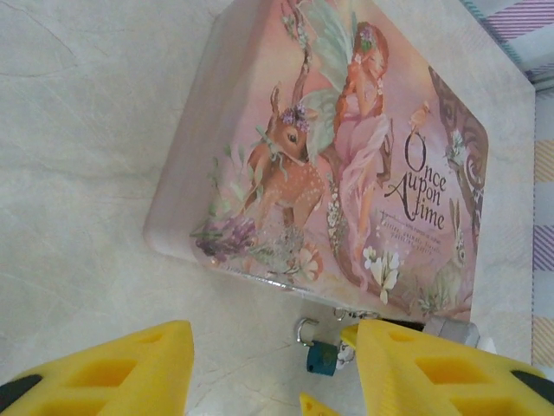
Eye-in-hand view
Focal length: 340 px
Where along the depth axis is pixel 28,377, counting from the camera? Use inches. Estimated at 2.5 inches.
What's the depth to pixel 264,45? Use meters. 0.152 meters or so.
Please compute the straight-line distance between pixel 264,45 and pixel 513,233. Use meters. Somewhere around 0.587 meters.
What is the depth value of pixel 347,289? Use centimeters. Estimated at 17.9 centimeters.
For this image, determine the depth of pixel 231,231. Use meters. Looks like 0.137 meters.
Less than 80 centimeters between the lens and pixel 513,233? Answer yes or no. Yes
